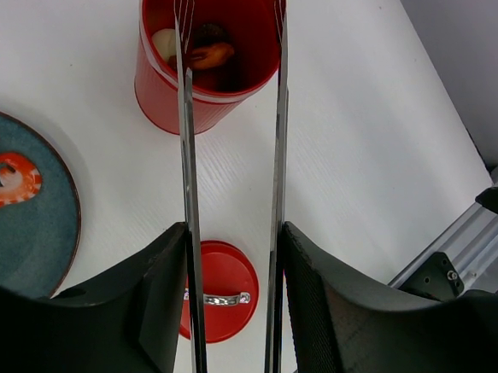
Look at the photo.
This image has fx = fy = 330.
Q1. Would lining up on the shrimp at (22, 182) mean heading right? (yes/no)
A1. no

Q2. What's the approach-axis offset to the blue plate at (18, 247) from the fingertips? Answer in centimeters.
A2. around 7.4 cm

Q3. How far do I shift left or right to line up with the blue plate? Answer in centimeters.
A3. left 20.2 cm

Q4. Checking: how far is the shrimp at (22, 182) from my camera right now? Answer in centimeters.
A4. around 30.2 cm

